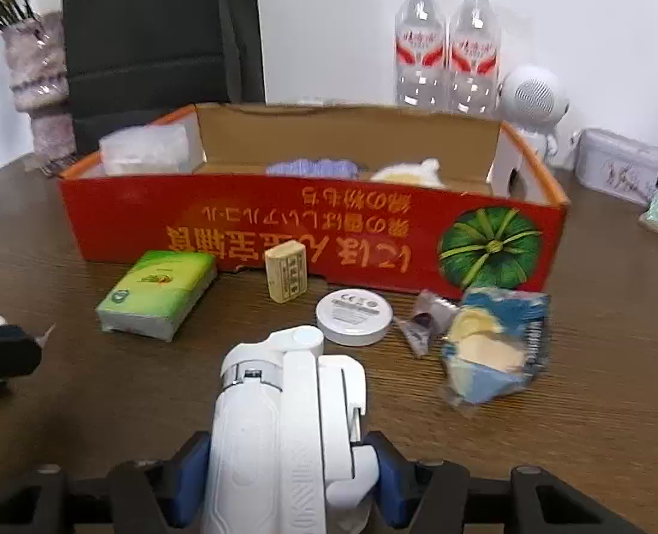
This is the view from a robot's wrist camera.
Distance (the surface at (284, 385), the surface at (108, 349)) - 14.0 cm
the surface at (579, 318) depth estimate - 25.2 cm
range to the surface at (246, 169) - 46.2 cm
